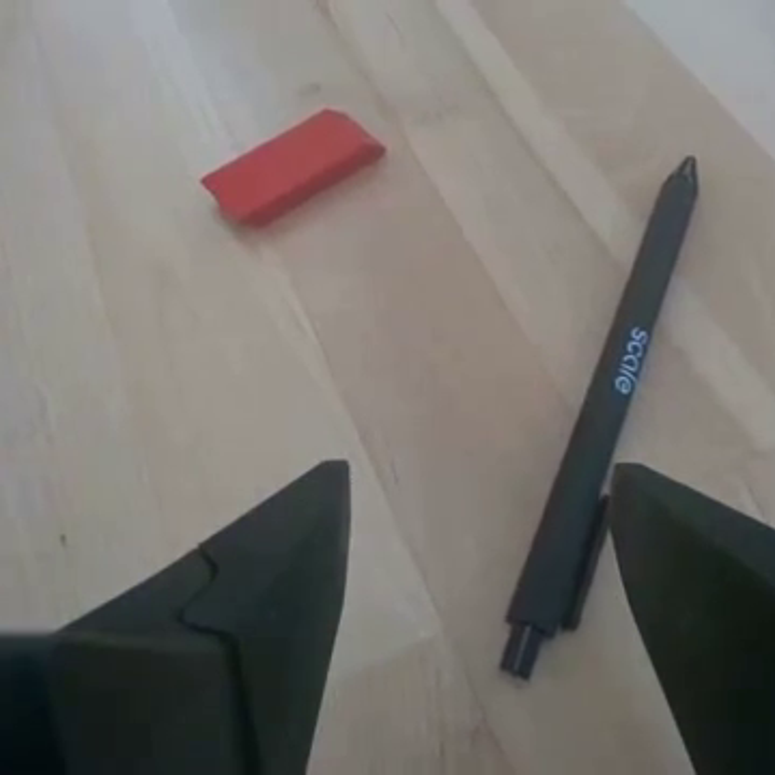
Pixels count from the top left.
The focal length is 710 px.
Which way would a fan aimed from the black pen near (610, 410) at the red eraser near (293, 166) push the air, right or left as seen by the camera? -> left
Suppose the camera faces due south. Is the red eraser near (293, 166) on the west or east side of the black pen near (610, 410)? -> east
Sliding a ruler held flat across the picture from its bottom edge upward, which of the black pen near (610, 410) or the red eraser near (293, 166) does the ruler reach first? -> the black pen
